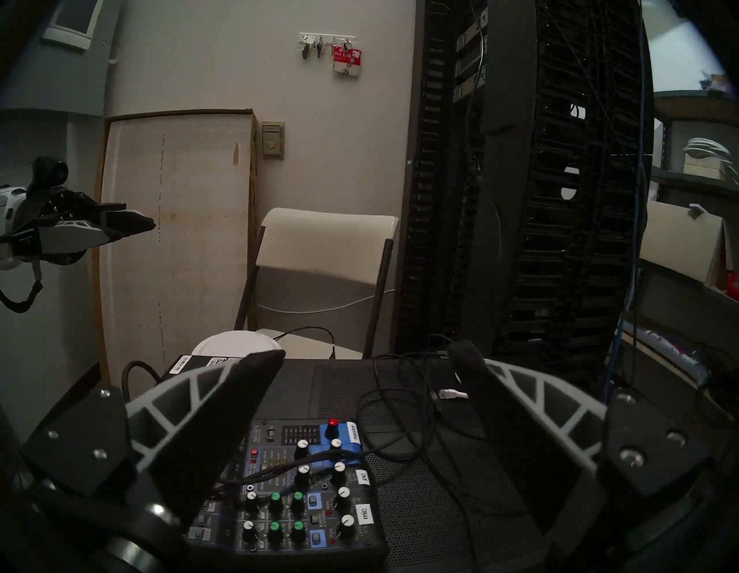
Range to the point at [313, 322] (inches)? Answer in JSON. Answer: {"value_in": 50.0}
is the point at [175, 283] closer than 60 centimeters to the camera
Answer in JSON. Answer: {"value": false}
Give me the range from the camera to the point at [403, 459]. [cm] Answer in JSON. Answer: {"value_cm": 28.6}
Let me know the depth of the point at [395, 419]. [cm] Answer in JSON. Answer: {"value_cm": 34.0}
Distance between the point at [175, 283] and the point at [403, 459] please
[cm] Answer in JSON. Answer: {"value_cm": 103.8}
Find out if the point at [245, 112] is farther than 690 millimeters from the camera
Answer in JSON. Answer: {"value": true}
